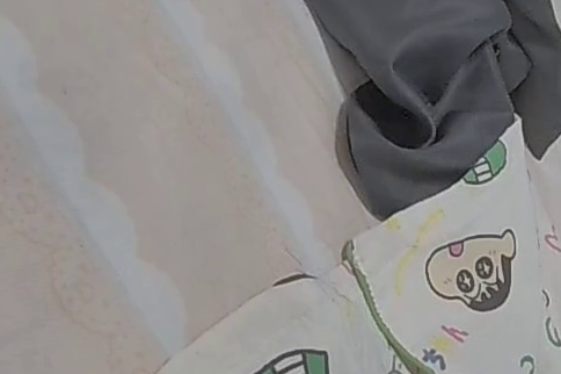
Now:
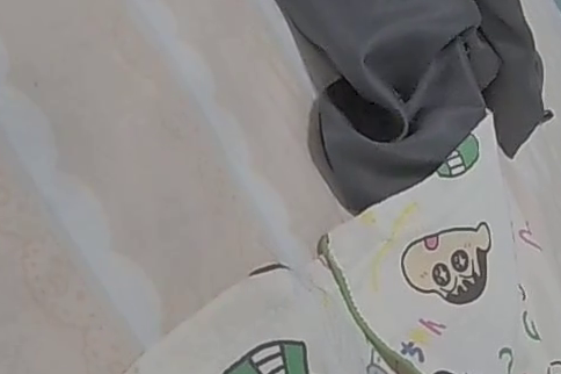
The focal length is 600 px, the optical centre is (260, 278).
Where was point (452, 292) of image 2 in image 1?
[475, 299]
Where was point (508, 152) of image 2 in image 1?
[536, 154]
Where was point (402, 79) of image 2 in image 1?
[431, 83]
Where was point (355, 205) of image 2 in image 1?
[381, 210]
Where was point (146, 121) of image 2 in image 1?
[174, 127]
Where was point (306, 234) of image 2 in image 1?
[331, 240]
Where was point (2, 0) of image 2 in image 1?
[31, 5]
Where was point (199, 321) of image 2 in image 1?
[224, 328]
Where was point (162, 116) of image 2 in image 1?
[190, 122]
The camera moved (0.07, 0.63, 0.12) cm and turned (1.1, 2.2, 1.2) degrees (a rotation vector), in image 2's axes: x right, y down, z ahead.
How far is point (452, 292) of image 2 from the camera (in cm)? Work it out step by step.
In image 1: (475, 299)
Lens distortion: too large to triangulate
Depth ≈ 27.0 cm
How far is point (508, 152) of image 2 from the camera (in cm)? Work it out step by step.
In image 1: (536, 154)
Lens distortion: too large to triangulate
Depth ≈ 45.9 cm
